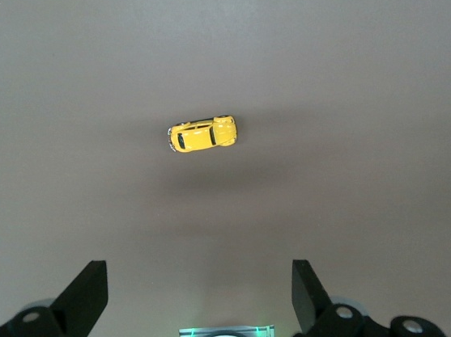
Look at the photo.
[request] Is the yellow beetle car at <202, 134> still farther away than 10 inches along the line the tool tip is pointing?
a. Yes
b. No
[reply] a. Yes
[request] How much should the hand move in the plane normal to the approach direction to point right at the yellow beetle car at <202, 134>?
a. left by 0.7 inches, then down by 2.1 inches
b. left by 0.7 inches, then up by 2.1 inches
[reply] b. left by 0.7 inches, then up by 2.1 inches
